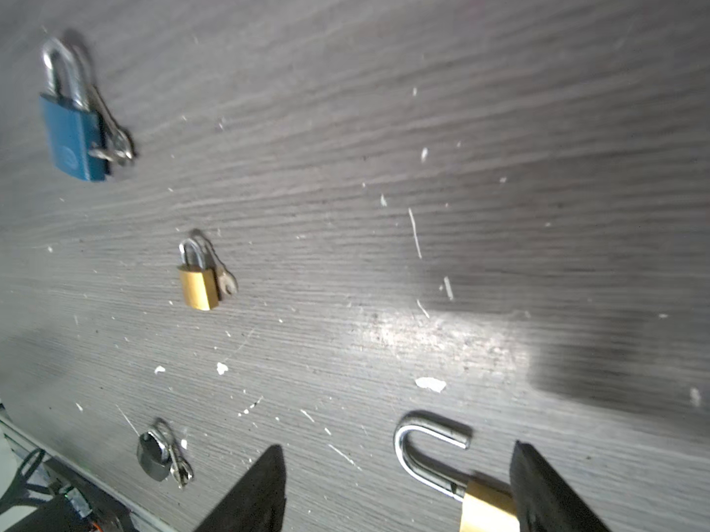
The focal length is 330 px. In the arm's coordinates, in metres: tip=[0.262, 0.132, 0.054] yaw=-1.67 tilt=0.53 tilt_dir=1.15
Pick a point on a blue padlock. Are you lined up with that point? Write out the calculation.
Blue padlock: at (75, 132)
Going straight down, the gripper lands at: (447, 381)
Gap right in the image ≈ -0.199 m
Gap up in the image ≈ 0.092 m
Image right, in the arm's axes = (cos(yaw), sin(yaw)) = (cos(-1.67), sin(-1.67)) = (-0.099, -0.995)
Image up, in the arm's axes = (-sin(yaw), cos(yaw)) = (0.995, -0.099)
Move = gap right × image right + gap up × image up = -0.199 × (-0.099, -0.995) + 0.092 × (0.995, -0.099) = (0.111, 0.189) m
New position = tip + move = (0.262, 0.132) + (0.111, 0.189) = (0.373, 0.321) m
Distance to move = √(0.111² + 0.189²) = 0.219 m
Lined up (within 0.02 m)? 0.219 ≥ 0.02, so no
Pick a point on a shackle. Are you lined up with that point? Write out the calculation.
Shackle: at (55, 48)
Going straight down, the gripper lands at: (447, 381)
Gap right in the image ≈ -0.216 m
Gap up in the image ≈ 0.131 m
Image right, in the arm's axes = (cos(yaw), sin(yaw)) = (cos(-1.67), sin(-1.67)) = (-0.099, -0.995)
Image up, in the arm's axes = (-sin(yaw), cos(yaw)) = (0.995, -0.099)
Move = gap right × image right + gap up × image up = -0.216 × (-0.099, -0.995) + 0.131 × (0.995, -0.099) = (0.152, 0.202) m
New position = tip + move = (0.262, 0.132) + (0.152, 0.202) = (0.414, 0.334) m
Distance to move = √(0.152² + 0.202²) = 0.253 m
Lined up (within 0.02 m)? 0.253 ≥ 0.02, so no
